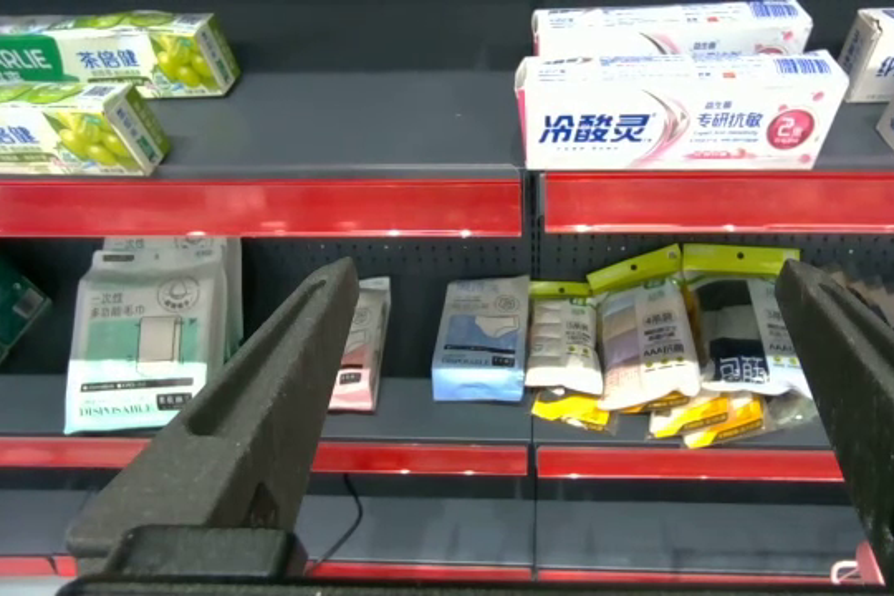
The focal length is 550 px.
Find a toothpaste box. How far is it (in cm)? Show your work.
Location: (629, 113)
Endpoints: (523, 116), (837, 109)
Span in pixels = √((837 − 523)² + (116 − 109)²) = 314 px
Physical span ≈ 18.7 cm
Distance = focal length × physical span / span in pixels = 550 × 18.7 / 314 = 32.8 cm
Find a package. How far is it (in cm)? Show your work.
Location: (73, 129)
Endpoints: (82, 85), (82, 173)
Span in pixels = 173 − 85 = 88 px
Physical span ≈ 5.6 cm
Distance = focal length × physical span / span in pixels = 550 × 5.6 / 88 = 35.0 cm
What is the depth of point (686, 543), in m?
0.963
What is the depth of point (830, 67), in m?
0.317
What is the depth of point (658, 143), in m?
0.336
